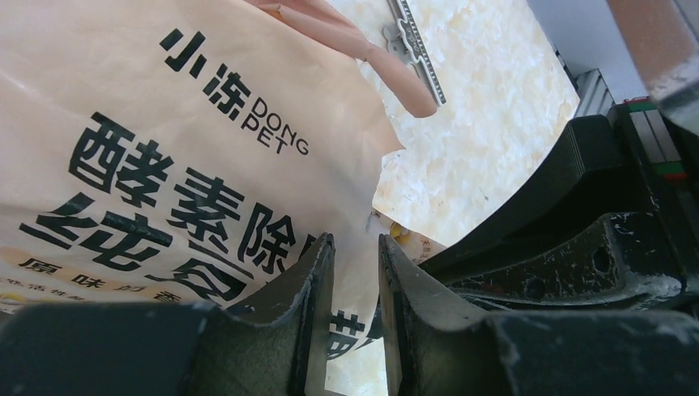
(1) What is the true 3D distance from the spot at (229, 183) to the spot at (510, 96)?
1) 6.3 inches
2) 10.5 inches
3) 17.5 inches
Solution: 3
(2) Tell me how far into the scene the spot at (510, 96) sits, measured from the camera.
1) 18.4 inches
2) 38.5 inches
3) 80.6 inches
Solution: 1
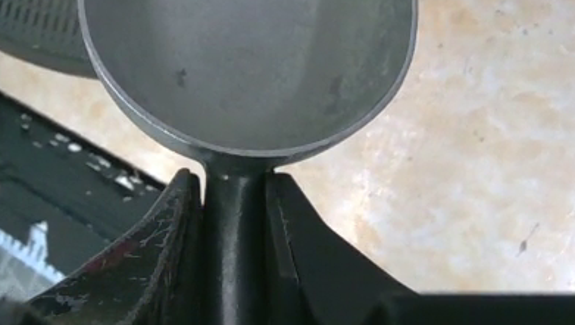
(3) What is the true 3D distance from the spot at (468, 224) to the spot at (455, 209) (inches)?
Solution: 0.5 inches
(4) Tell me how far into the scene the spot at (161, 222) sits, measured from the camera.
1) 1.3 inches
2) 2.3 inches
3) 4.2 inches
Solution: 3
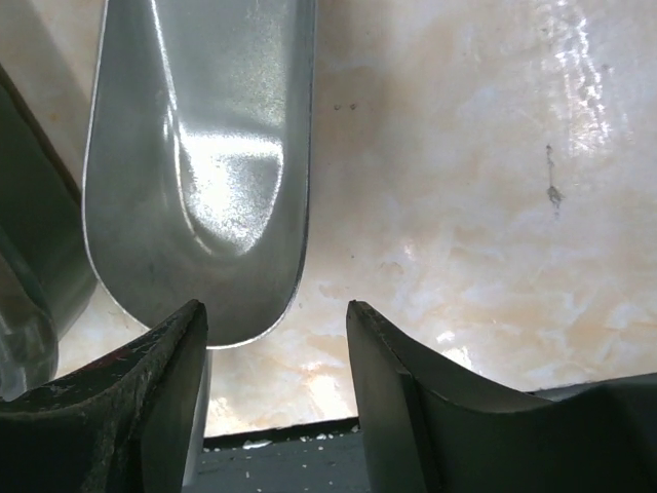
(5) What is the true 3D distance from the spot at (636, 261) to the spot at (291, 50)?
1) 3.2 inches
2) 5.5 inches
3) 9.4 inches
Solution: 2
(6) Tell me how far into the scene the spot at (31, 368) sits, measured from the camera.
1) 3.0 inches
2) 5.7 inches
Solution: 2
